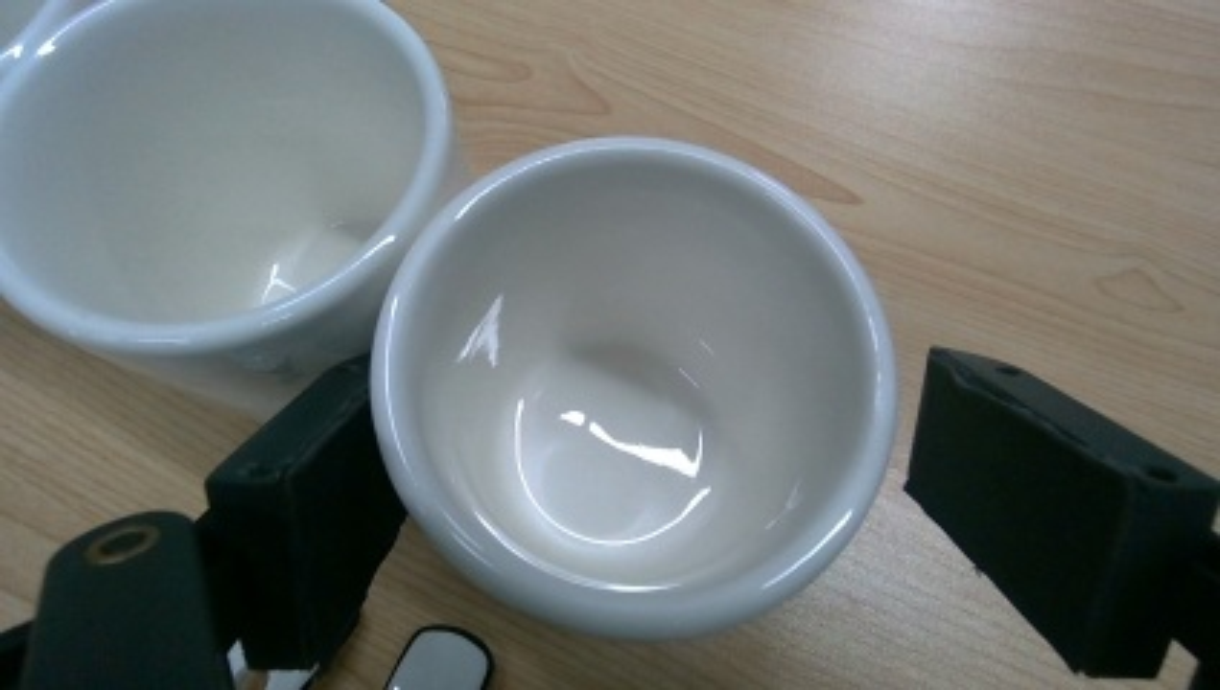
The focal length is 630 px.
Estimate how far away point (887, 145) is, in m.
0.17
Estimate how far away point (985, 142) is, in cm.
17.4
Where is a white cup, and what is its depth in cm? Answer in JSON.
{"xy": [645, 323], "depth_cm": 10.6}
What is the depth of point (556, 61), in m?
0.18
